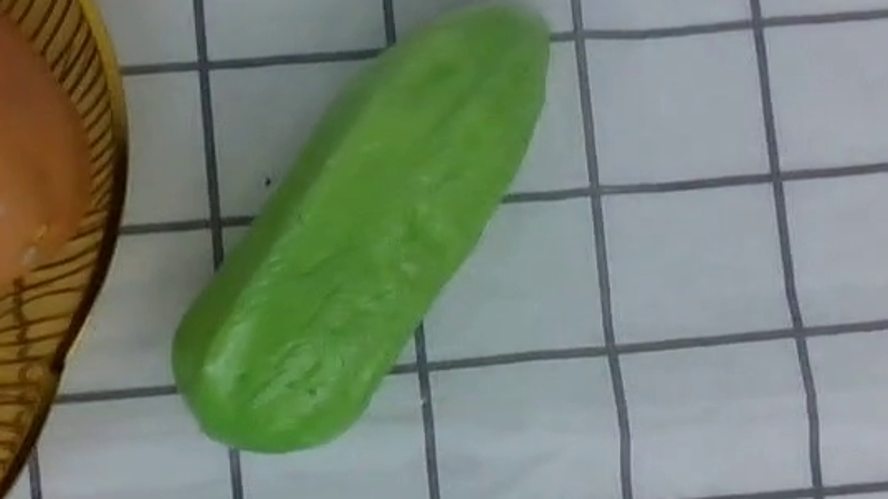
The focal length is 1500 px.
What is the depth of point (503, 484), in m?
0.367
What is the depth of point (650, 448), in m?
0.371
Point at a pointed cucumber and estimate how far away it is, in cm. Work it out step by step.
Pixel: (295, 329)
Edge pixels: (220, 440), (521, 10)
Size in pixels = sqrt((521 - 220)^2 + (440 - 10)^2) = 525 px
Physical size ≈ 12.3 cm
Distance = focal length * physical size / size in pixels = 1500 * 12.3 / 525 = 35.1 cm
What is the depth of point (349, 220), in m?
0.328
